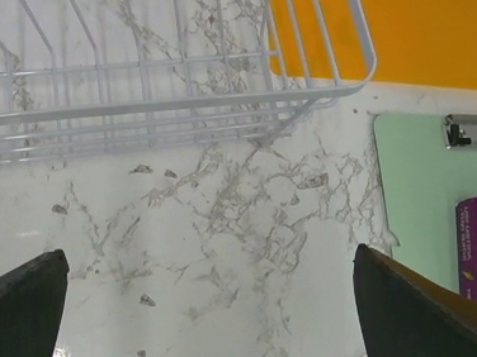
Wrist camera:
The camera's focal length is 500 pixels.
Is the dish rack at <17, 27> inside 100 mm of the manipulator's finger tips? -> No
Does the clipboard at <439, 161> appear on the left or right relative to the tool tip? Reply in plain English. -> The clipboard at <439, 161>? right.
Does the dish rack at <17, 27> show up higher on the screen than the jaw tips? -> Yes.
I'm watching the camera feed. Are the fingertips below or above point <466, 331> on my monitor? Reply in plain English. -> The fingertips appear above point <466, 331> in the photo.
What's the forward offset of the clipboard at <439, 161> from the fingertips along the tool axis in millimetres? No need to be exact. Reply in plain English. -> 188 mm ahead.
